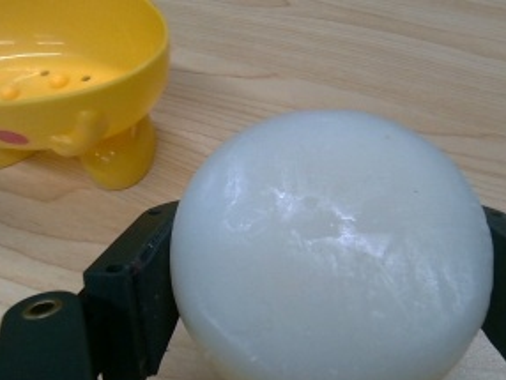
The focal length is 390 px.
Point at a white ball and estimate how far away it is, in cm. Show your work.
Location: (331, 243)
Opposite edges: (172, 266), (490, 266)
Span in pixels = 490 - 172 = 318 px
True span ~ 6.3 cm
Depth = focal length * true span / span in pixels = 390 * 6.3 / 318 = 7.7 cm
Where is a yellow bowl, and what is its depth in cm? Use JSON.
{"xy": [41, 71], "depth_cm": 17.0}
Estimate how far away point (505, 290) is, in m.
0.080
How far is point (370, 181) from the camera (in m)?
0.075
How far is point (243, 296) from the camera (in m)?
0.069
